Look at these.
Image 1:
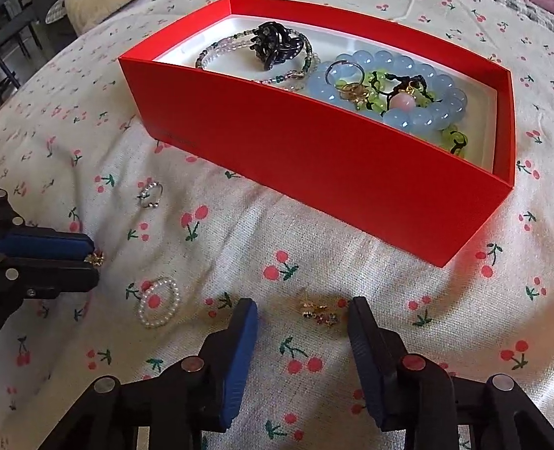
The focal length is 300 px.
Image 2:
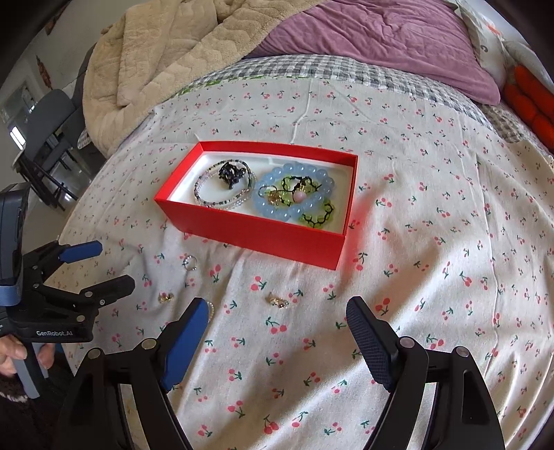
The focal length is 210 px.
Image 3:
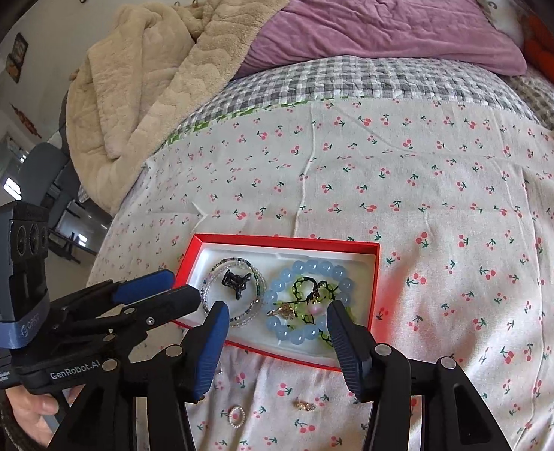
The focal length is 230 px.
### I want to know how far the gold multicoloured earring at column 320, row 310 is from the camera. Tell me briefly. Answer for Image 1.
11.3 cm from the camera.

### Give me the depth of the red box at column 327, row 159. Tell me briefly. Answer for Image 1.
It's 10.5 cm away.

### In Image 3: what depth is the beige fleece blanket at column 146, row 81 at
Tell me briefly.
The beige fleece blanket at column 146, row 81 sits about 56.1 cm away.

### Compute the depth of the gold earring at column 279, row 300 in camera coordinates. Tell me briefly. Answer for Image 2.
Estimated at 17.9 cm.

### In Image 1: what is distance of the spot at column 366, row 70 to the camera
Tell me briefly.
Roughly 12.6 cm from the viewpoint.

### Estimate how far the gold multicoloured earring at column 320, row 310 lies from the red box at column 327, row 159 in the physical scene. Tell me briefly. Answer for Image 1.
Around 5.7 cm.

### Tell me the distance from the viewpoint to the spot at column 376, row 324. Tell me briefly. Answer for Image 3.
Looks like 16.9 cm.

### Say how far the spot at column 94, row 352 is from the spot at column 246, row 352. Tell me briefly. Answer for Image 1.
7.4 cm or so.

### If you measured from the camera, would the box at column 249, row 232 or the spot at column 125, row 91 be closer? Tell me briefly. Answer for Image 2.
The box at column 249, row 232, it seems.

